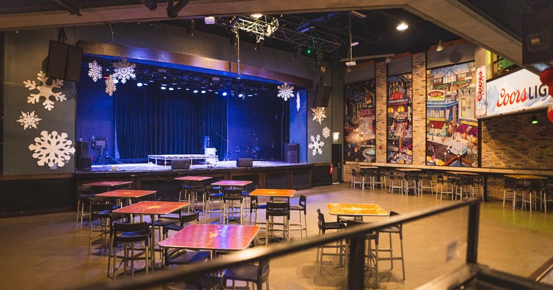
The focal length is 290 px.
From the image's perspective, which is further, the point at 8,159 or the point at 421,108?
the point at 421,108

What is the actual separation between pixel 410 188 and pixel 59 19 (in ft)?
35.7

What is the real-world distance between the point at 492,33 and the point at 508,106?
4.21 meters

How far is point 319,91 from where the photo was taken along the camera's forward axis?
1128 cm

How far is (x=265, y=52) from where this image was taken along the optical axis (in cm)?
1032

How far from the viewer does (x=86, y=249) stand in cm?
456

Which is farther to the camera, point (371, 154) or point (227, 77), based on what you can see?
point (371, 154)

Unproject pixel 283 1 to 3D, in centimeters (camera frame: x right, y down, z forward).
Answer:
(9, -179, 364)

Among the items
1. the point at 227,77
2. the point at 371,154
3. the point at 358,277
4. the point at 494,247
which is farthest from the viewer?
the point at 371,154

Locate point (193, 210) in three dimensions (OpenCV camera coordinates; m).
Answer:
(-1.93, 1.53, 6.88)

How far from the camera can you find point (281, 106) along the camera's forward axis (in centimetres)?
1436

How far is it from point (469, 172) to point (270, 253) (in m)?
10.3

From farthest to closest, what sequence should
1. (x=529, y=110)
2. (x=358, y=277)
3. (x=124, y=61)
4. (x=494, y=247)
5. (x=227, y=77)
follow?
1. (x=227, y=77)
2. (x=124, y=61)
3. (x=529, y=110)
4. (x=494, y=247)
5. (x=358, y=277)

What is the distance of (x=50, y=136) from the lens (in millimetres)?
7023

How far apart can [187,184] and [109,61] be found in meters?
4.20

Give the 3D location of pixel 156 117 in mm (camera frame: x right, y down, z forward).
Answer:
(-5079, -1186, 12430)

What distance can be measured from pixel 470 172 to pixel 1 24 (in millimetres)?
11599

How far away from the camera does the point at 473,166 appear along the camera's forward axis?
934 centimetres

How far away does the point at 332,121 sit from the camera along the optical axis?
12.5 m

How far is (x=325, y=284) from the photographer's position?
135 inches

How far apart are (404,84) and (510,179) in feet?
15.1

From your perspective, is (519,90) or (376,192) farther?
(376,192)

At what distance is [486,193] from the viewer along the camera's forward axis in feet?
29.9
